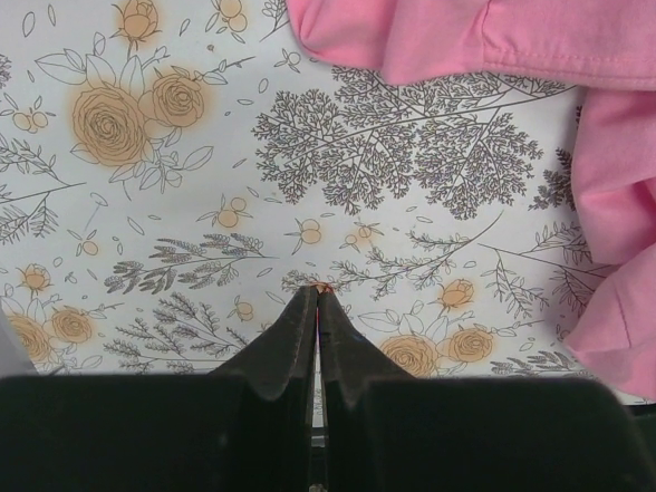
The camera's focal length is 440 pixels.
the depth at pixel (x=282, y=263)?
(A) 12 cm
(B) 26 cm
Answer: B
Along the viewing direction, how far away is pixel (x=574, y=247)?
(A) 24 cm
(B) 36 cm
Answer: A
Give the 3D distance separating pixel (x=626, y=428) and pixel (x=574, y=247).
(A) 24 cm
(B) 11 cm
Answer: A
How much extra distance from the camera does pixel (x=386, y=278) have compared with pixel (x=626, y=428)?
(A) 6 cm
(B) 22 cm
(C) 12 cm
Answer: B
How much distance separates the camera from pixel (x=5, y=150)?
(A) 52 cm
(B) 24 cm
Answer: B
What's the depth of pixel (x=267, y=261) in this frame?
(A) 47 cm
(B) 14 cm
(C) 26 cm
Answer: C
